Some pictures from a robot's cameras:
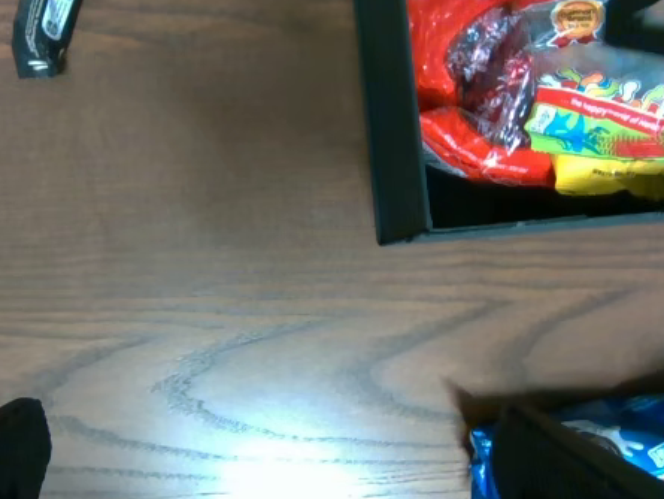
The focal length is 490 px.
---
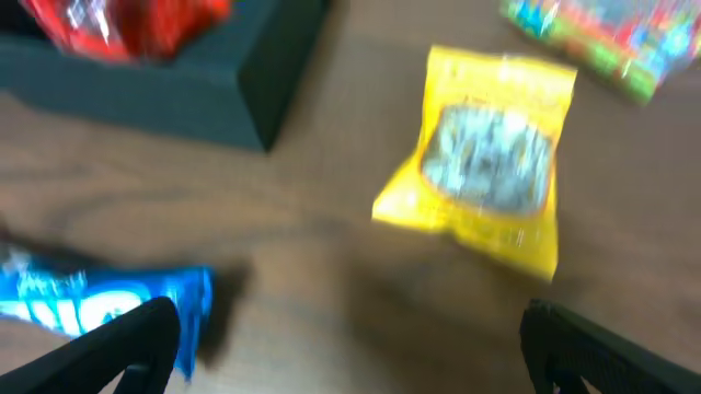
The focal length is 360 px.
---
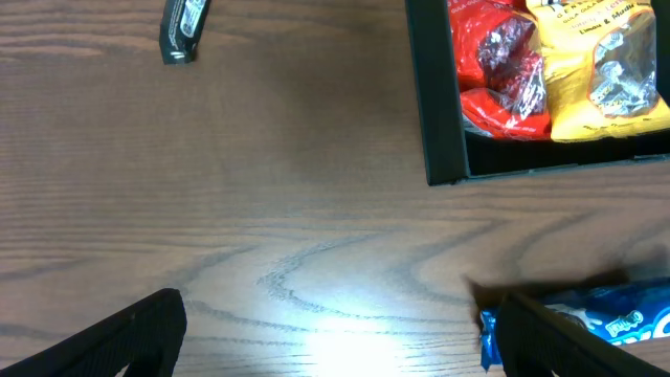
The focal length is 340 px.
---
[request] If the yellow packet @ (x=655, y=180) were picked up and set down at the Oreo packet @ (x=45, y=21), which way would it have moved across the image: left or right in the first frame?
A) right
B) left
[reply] B
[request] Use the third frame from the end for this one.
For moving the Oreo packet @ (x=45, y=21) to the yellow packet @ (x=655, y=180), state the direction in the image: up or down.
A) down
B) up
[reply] A
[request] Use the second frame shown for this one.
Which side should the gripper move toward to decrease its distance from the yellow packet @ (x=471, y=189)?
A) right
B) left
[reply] A
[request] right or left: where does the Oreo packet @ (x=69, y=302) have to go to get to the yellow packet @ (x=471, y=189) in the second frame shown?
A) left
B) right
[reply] B
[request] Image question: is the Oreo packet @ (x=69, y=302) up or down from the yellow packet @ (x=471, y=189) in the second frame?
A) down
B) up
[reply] A
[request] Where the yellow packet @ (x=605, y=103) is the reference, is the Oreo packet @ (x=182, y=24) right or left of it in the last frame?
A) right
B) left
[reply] B
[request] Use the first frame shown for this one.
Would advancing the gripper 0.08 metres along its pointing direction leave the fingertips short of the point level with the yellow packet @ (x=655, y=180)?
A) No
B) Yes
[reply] B
